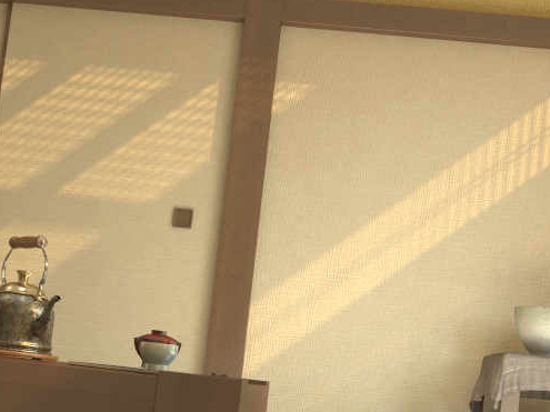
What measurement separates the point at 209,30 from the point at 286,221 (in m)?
1.11

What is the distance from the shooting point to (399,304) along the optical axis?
5.04 m

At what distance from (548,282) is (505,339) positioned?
0.36 m

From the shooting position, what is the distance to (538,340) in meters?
4.48

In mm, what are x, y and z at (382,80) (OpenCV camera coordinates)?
(564, -653, 5250)

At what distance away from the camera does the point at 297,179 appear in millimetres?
5173

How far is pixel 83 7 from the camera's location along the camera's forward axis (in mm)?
5363

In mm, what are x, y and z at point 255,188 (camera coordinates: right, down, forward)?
(-103, -89, 5096)

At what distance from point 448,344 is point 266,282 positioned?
38.7 inches

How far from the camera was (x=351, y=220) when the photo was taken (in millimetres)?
5125

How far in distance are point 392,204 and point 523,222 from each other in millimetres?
674

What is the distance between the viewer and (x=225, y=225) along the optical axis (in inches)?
199

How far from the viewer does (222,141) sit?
523cm

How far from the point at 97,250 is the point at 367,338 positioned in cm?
148

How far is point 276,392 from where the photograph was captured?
4.98m

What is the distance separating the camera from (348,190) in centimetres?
515

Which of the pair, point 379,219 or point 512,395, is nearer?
point 512,395

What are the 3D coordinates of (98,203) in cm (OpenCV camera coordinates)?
(-93, -1, 519)

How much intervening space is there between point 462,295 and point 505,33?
4.50 ft

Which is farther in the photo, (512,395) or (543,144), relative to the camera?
(543,144)
